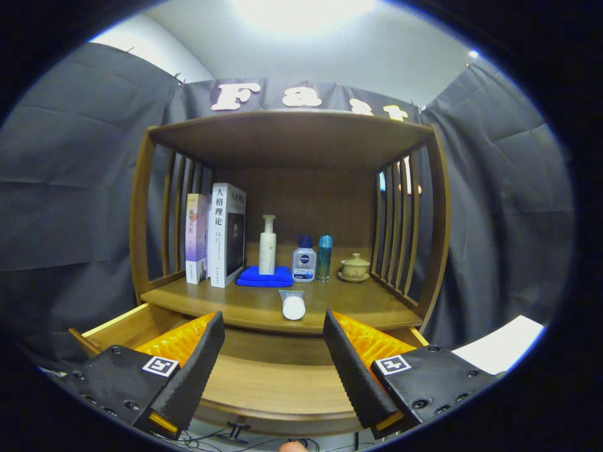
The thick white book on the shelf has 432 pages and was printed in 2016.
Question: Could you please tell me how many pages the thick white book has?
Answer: 432 pages

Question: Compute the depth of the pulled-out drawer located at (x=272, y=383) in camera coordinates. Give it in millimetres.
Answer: 239

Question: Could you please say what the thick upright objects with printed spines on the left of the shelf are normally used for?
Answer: Reading

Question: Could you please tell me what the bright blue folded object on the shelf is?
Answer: A folded cloth

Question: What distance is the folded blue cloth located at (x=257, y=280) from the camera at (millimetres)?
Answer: 456

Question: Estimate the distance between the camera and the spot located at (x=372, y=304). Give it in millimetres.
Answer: 369

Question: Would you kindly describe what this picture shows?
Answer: Two gripper fingers with orange pads reach toward a wooden shelf unit holding books, bottles, a blue cloth, a small tube and a lidded pot, with dark curtains around it.

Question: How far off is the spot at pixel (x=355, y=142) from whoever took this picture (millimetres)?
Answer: 397

